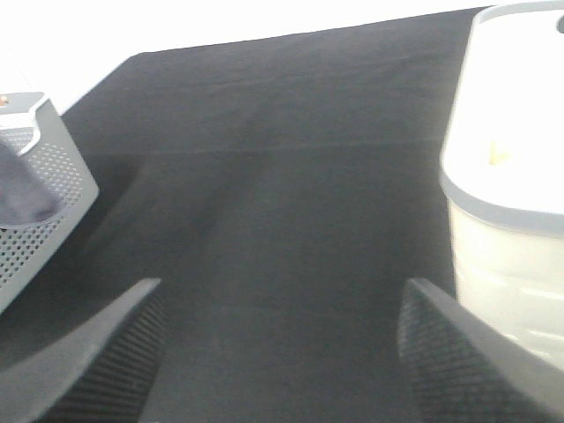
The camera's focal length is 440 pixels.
Horizontal alignment with the white bin at (517, 263) requires moving which way, left or right? Answer in a sentence. The lateral correction needed for the white bin at (517, 263) is to the right.
